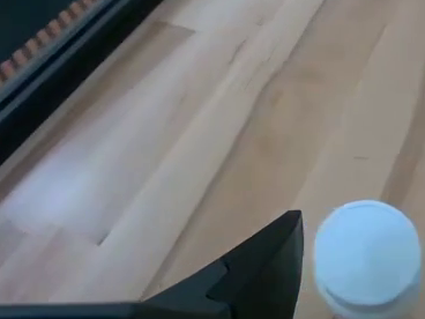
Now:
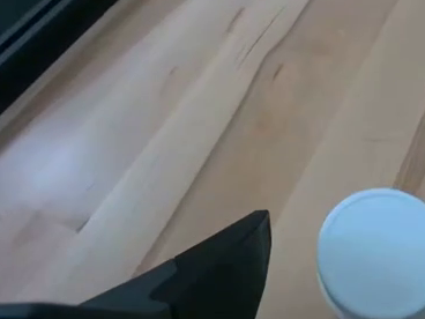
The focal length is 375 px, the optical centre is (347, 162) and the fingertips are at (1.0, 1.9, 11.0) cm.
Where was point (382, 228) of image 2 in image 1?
[366, 233]
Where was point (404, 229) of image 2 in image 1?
[384, 233]
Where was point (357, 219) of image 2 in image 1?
[346, 225]
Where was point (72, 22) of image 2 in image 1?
[85, 59]
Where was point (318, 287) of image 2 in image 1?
[315, 286]
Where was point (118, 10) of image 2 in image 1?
[127, 47]
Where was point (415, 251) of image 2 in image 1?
[392, 251]
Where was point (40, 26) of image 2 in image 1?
[57, 66]
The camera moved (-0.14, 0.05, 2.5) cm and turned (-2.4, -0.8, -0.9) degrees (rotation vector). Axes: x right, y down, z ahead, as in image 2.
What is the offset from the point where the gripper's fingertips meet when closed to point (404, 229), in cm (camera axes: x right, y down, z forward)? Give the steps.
Same point in image 1: (384, 233)
Lens distortion: small
With the camera's turn undone = (384, 233) rotated by (2.4, 0.8, 0.9) degrees = (388, 218)
Parallax in x = 388 - 404 = -16 px
Pixels from centre = 388 - 347 = 41 px
Depth = (focal length · move right - pixels from centre · move ahead) / parallax = (375 · (-0.14) - 41 · 2.5) / (-16) = (-52.5 - 102.5) / (-16) = -155 / (-16) = 9.7 cm
Right of the camera = (x - centre x) · depth / focal length = (404 - 347) · 9.7 / 375 = 1.5 cm
Down from the camera = (y - centre y) · depth / focal length = (229 - 162) · 9.7 / 375 = 1.7 cm
From the fingertips = (right, down, depth) - fingertips = (1.5, 1.7, 9.7) - (1.0, 1.9, 11.0) = (0.5, -0.2, -1.3) cm
Would closing now pinch that exact spot? yes
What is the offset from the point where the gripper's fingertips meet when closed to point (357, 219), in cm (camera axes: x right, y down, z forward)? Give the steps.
Same point in image 1: (346, 225)
Lens distortion: small
With the camera's turn undone = (346, 225) rotated by (2.4, 0.8, 0.9) degrees = (350, 209)
Parallax in y = 209 - 219 = -10 px
Pixels from centre = 209 - 162 = 47 px
Depth = (focal length · move down - pixels from centre · move ahead) / parallax = (375 · 0.05 - 47 · 2.5) / (-10) = (18.75 - 117.5) / (-10) = -98.75 / (-10) = 9.9 cm
Right of the camera = (x - centre x) · depth / focal length = (357 - 347) · 9.9 / 375 = 0.3 cm
Down from the camera = (y - centre y) · depth / focal length = (219 - 162) · 9.9 / 375 = 1.5 cm
From the fingertips = (right, down, depth) - fingertips = (0.3, 1.5, 9.9) - (1.0, 1.9, 11.0) = (-0.7, -0.4, -1.1) cm
Would closing now pinch that exact spot? yes
